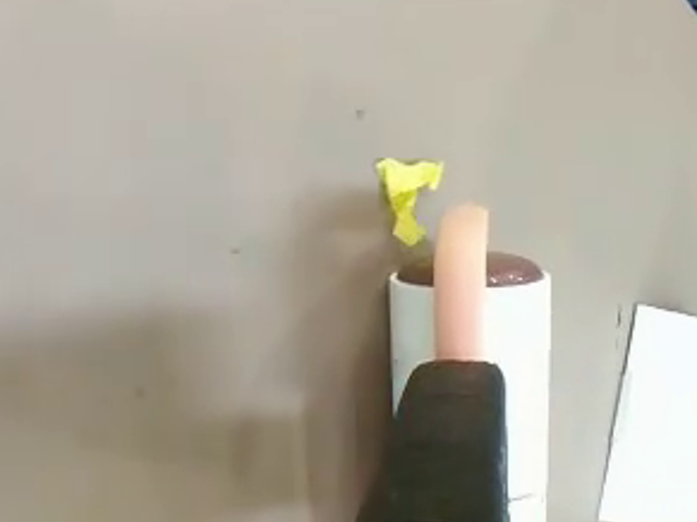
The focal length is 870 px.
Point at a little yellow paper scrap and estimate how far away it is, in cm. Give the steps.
Location: (403, 180)
Edge pixels: (404, 242), (409, 163)
Apparent size = sqrt((409 - 404)^2 + (242 - 163)^2) = 79 px
Real size ≈ 2.4 cm
Depth = focal length * real size / apparent size = 870 * 2.4 / 79 = 26.4 cm
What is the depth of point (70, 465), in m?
0.180
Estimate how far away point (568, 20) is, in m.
0.315
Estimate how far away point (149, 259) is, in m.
0.190
